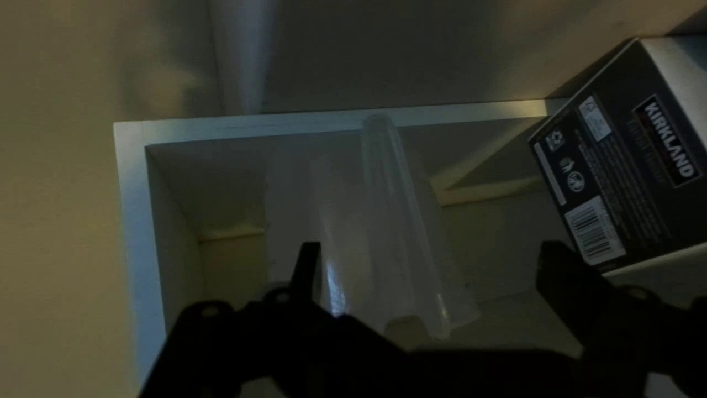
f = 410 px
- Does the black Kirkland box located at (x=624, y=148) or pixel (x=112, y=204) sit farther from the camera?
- pixel (x=112, y=204)
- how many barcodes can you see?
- one
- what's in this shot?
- A dim view past dark gripper fingers of a pale open bin or shelf compartment with a translucent plastic piece in it, and a black Kirkland box at the right.
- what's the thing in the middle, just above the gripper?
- a clear, translucent plastic piece with a rounded ridge
